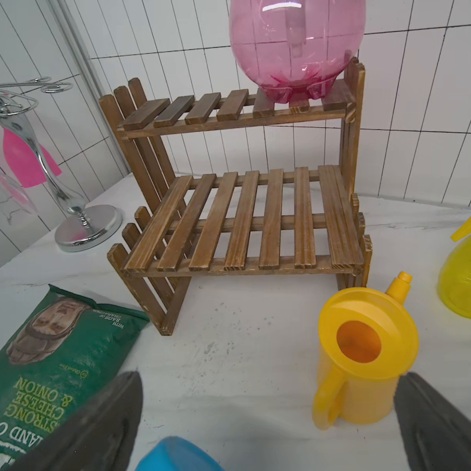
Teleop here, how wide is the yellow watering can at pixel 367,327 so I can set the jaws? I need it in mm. 85 millimetres
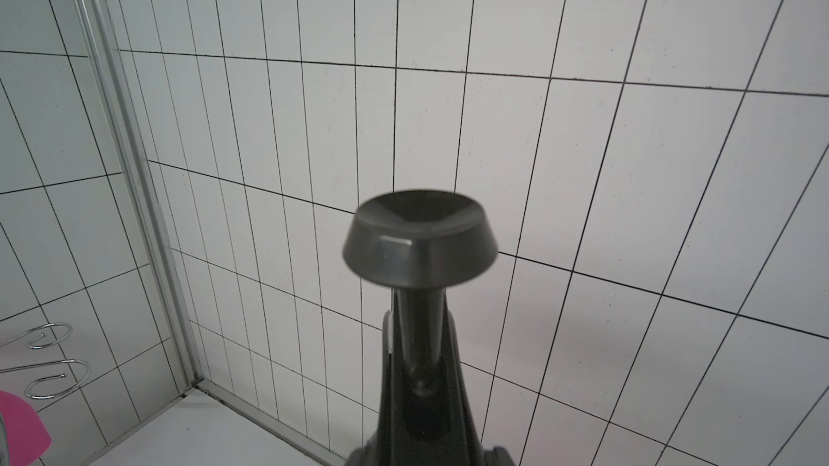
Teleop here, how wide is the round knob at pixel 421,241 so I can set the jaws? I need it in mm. 33 millimetres
